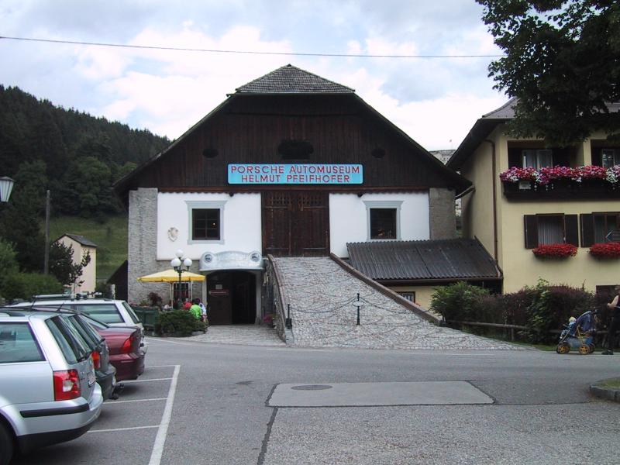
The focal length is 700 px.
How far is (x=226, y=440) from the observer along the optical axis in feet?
25.1

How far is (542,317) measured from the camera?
18.7m

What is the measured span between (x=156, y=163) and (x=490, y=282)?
1552cm

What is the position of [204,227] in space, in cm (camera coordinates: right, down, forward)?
(-477, -23, 3195)

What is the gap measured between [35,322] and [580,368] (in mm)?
10253

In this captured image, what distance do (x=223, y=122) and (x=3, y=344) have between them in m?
26.0

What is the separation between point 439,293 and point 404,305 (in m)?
1.29

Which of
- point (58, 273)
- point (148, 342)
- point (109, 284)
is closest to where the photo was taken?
point (148, 342)

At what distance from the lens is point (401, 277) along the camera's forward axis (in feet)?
96.1

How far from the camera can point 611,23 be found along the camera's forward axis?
8930 millimetres

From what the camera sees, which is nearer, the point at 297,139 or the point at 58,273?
the point at 297,139

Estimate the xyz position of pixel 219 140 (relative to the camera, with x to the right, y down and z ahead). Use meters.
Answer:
(-4.08, -4.15, 31.78)

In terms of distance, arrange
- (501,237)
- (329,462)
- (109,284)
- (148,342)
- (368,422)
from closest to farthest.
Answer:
(329,462), (368,422), (148,342), (501,237), (109,284)

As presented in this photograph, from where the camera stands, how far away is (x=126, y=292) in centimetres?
3441

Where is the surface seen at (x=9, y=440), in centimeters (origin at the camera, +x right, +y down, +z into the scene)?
(-265, 184, 622)

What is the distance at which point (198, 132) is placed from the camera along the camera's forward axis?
3161cm

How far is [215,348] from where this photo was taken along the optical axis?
62.8 feet

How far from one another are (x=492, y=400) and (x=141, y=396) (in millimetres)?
5243

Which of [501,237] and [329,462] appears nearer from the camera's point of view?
[329,462]

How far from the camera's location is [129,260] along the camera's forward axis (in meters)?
31.3

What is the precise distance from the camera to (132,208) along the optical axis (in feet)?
103

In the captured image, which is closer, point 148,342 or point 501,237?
point 148,342

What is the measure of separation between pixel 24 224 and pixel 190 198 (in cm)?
2796
